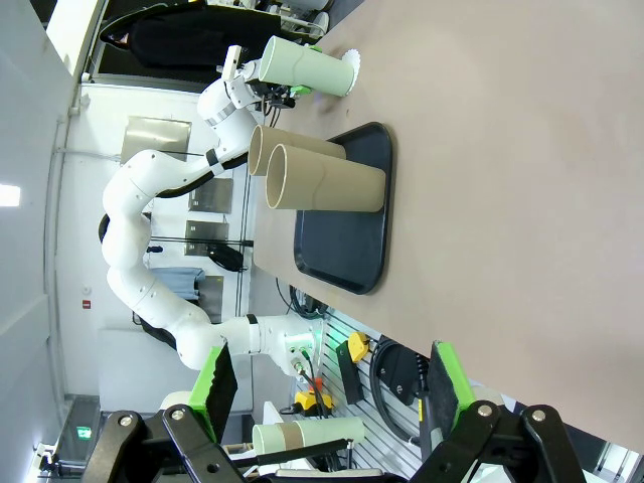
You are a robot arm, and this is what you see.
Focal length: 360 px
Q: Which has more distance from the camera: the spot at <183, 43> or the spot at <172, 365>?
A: The spot at <172, 365>.
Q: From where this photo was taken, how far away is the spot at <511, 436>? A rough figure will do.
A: Around 87 millimetres.
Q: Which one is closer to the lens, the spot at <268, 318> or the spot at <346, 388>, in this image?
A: The spot at <346, 388>.
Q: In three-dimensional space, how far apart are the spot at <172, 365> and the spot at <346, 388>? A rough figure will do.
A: Around 3943 millimetres.
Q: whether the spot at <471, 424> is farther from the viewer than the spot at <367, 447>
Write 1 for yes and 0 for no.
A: 0
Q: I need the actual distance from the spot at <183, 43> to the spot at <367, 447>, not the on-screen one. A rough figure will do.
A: Around 2389 millimetres.
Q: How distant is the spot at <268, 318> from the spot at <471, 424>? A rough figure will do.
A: Around 980 millimetres.
